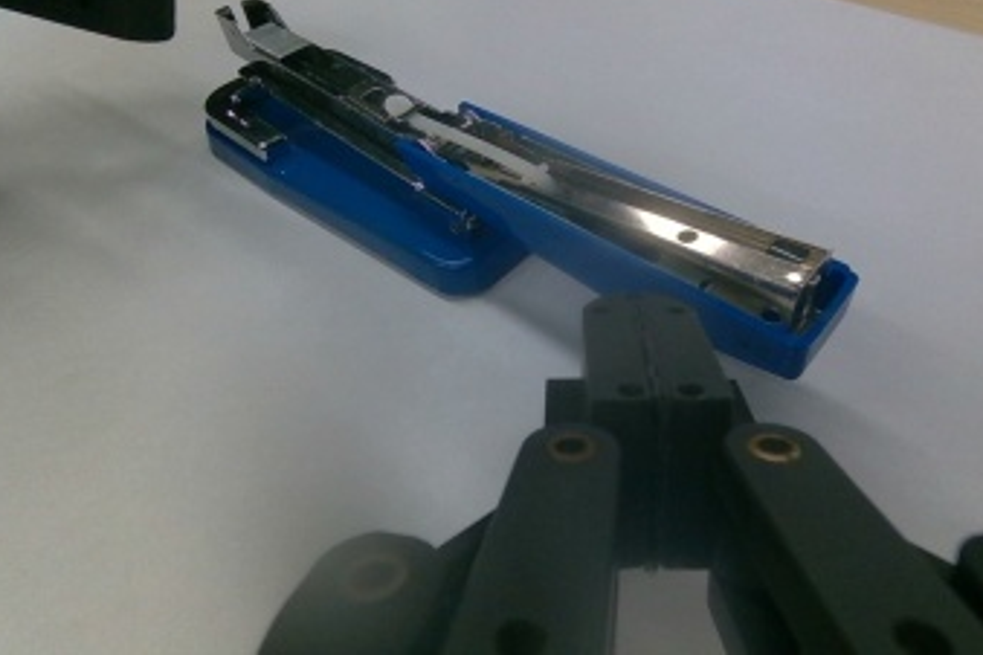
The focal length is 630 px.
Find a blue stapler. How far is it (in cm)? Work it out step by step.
Location: (450, 189)
Endpoints: (474, 291), (543, 134)
Span in pixels = sqrt((543 - 474)**2 + (291 - 134)**2) = 171 px
Real span ~ 4.4 cm
Depth = focal length * real span / span in pixels = 630 * 4.4 / 171 = 16.2 cm
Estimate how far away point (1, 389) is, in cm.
15.5
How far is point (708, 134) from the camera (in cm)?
21.3
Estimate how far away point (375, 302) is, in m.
0.169
